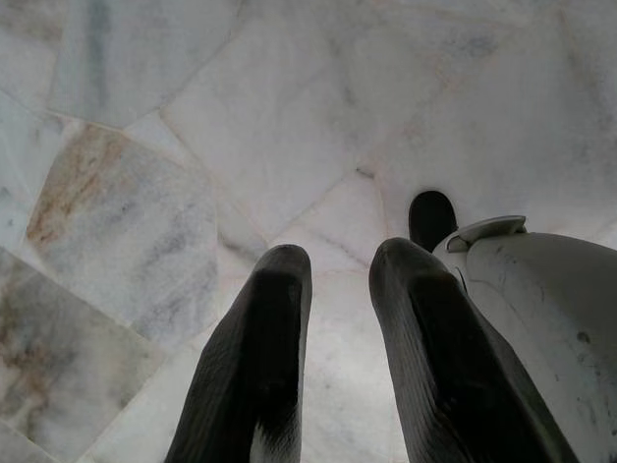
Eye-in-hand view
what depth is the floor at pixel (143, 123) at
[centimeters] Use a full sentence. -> The camera is separated from the floor at pixel (143, 123) by 72.9 centimeters.
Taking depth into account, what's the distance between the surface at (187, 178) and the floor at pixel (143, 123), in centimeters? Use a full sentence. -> The 3D distance between the surface at (187, 178) and the floor at pixel (143, 123) comes to 13.2 centimeters.
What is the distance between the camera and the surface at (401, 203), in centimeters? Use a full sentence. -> The camera is separated from the surface at (401, 203) by 64.0 centimeters.
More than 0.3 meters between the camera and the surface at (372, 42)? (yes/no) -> Yes.
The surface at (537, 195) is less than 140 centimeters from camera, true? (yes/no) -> Yes.
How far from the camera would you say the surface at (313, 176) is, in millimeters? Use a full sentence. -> From where the picture was taken, the surface at (313, 176) is about 666 millimeters away.
